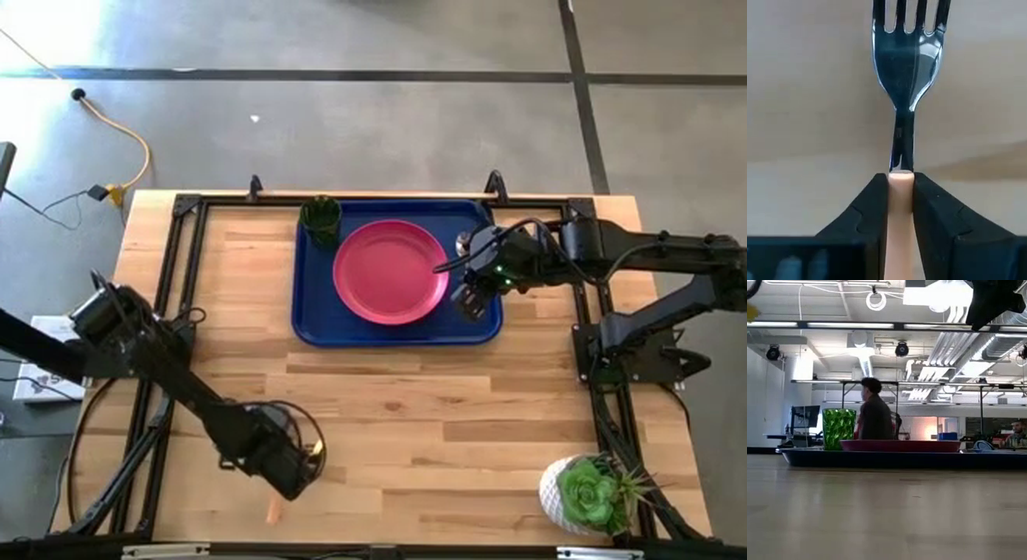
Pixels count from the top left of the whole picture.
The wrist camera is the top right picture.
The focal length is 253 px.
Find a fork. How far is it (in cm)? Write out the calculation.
Location: (909, 54)
Edges: (911, 31), (911, 170)
Size in pixels = 170 - 31 = 139 px
Real size ≈ 5.0 cm
Depth = focal length * real size / size in pixels = 253 * 5.0 / 139 = 9.1 cm
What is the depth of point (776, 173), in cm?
12.3
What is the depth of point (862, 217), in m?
0.07
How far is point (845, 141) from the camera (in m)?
0.12
